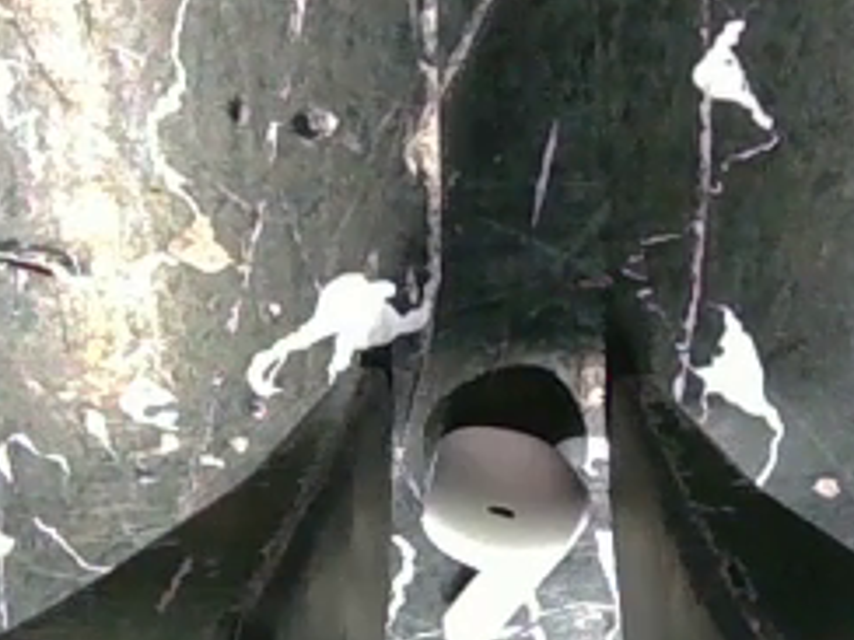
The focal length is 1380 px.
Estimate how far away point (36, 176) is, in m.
0.142
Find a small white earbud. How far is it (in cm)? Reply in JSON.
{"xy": [505, 508], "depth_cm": 14.7}
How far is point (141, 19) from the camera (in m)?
0.135
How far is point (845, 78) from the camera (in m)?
0.135
